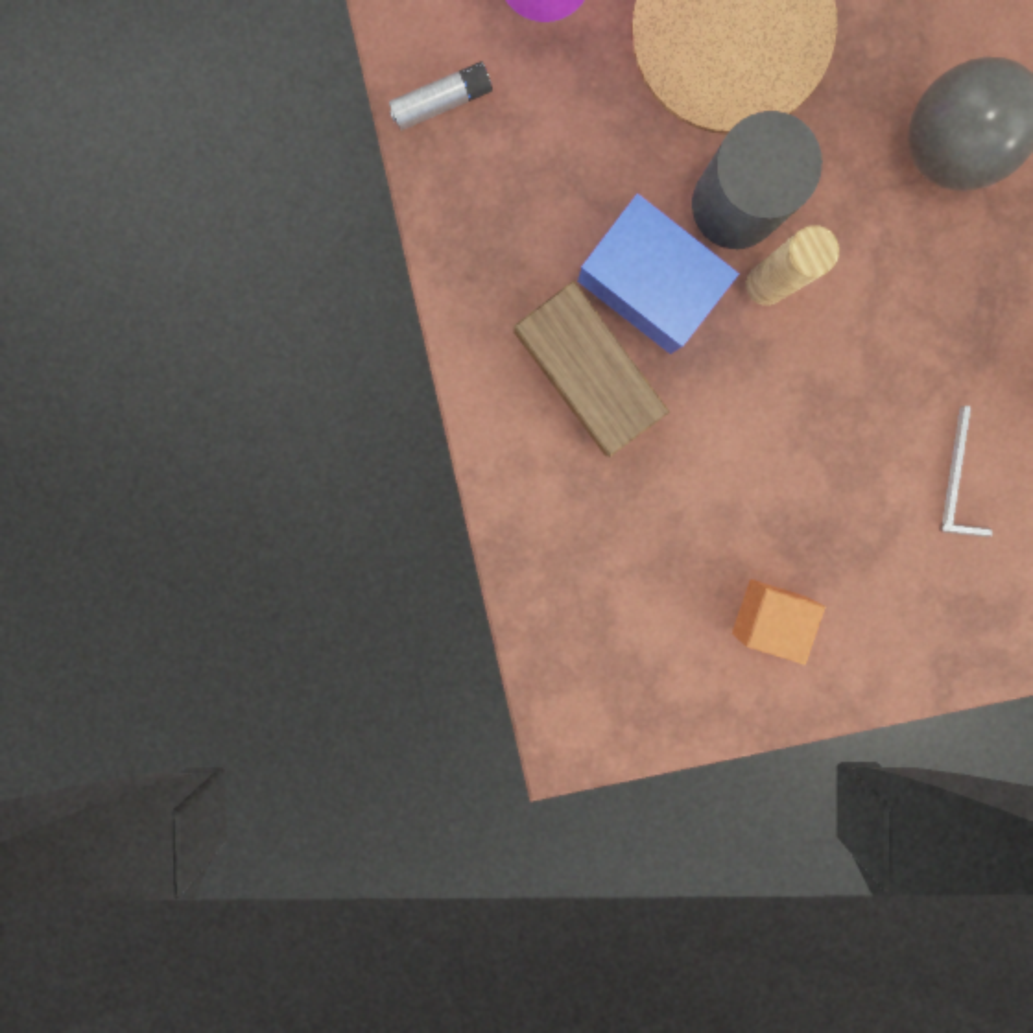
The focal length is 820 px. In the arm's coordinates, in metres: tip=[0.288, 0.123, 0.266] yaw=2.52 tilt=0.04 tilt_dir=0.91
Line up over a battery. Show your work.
Battery: at (441, 96)
Spot straight below the gripper: (528, 555)
Offset right in the picture: about -0.041 m
Offset up in the picture: about 0.227 m
Picture right, in the arm's axes = (cos(yaw), sin(yaw)) = (cos(2.52), sin(2.52)) = (-0.813, 0.582)
Picture up, in the arm's axes = (-sin(yaw), cos(yaw)) = (-0.582, -0.813)
Move = offset right * picture right + offset up * picture up = -0.041 * (-0.813, 0.582) + 0.227 * (-0.582, -0.813) = (-0.099, -0.208) m
Target = tip + move = (0.288, 0.123) + (-0.099, -0.208) = (0.189, -0.085) m
Length of the move = sqrt((-0.099)^2 + (-0.208)^2) = 0.230 m
Lined up to begin with (within 0.02 m)? 0.230 >= 0.02, so no
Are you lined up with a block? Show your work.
Block: at (591, 369)
Spot straight below the gripper: (528, 555)
Offset right in the picture: about 0.031 m
Offset up in the picture: about 0.094 m
Picture right, in the arm's axes = (cos(yaw), sin(yaw)) = (cos(2.52), sin(2.52)) = (-0.813, 0.582)
Picture up, in the arm's axes = (-sin(yaw), cos(yaw)) = (-0.582, -0.813)
Move = offset right * picture right + offset up * picture up = 0.031 * (-0.813, 0.582) + 0.094 * (-0.582, -0.813) = (-0.080, -0.058) m
Target = tip + move = (0.288, 0.123) + (-0.080, -0.058) = (0.208, 0.065) m
Length of the move = sqrt((-0.080)^2 + (-0.058)^2) = 0.099 m
Lined up (within 0.02 m)? 0.099 >= 0.02, so no
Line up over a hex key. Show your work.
Hex key: at (954, 484)
Spot straight below the gripper: (528, 555)
Offset right in the picture: about 0.219 m
Offset up in the picture: about 0.036 m
Picture right, in the arm's axes = (cos(yaw), sin(yaw)) = (cos(2.52), sin(2.52)) = (-0.813, 0.582)
Picture up, in the arm's axes = (-sin(yaw), cos(yaw)) = (-0.582, -0.813)
Move = offset right * picture right + offset up * picture up = 0.219 * (-0.813, 0.582) + 0.036 * (-0.582, -0.813) = (-0.199, 0.098) m
Target = tip + move = (0.288, 0.123) + (-0.199, 0.098) = (0.089, 0.221) m
Length of the move = sqrt((-0.199)^2 + 0.098^2) = 0.222 m
Lined up to begin with (within 0.02 m)? 0.222 >= 0.02, so no
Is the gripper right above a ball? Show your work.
Ball: at (973, 124)
Spot straight below the gripper: (528, 555)
Offset right in the picture: about 0.197 m
Offset up in the picture: about 0.196 m
Picture right, in the arm's axes = (cos(yaw), sin(yaw)) = (cos(2.52), sin(2.52)) = (-0.813, 0.582)
Picture up, in the arm's axes = (-sin(yaw), cos(yaw)) = (-0.582, -0.813)
Move = offset right * picture right + offset up * picture up = 0.197 * (-0.813, 0.582) + 0.196 * (-0.582, -0.813) = (-0.274, -0.045) m
Target = tip + move = (0.288, 0.123) + (-0.274, -0.045) = (0.014, 0.078) m
Length of the move = sqrt((-0.274)^2 + (-0.045)^2) = 0.278 m
Lined up (within 0.02 m)? 0.278 >= 0.02, so no
